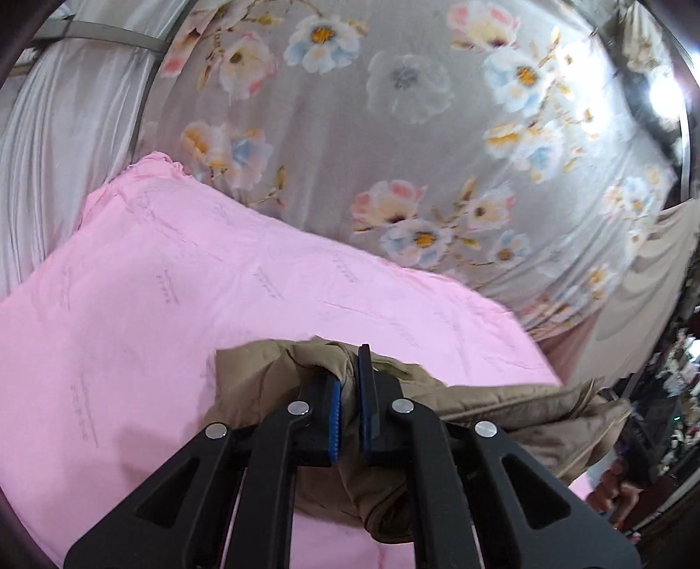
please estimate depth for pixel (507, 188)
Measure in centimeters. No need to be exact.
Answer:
65 centimeters.
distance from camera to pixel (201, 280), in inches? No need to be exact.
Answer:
20 inches.
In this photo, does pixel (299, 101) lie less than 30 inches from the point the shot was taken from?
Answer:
Yes.
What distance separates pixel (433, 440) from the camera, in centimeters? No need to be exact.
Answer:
6 centimeters.
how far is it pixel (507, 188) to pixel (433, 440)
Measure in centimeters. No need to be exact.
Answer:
82 centimeters.
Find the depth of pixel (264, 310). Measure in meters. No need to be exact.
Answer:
0.55 meters.
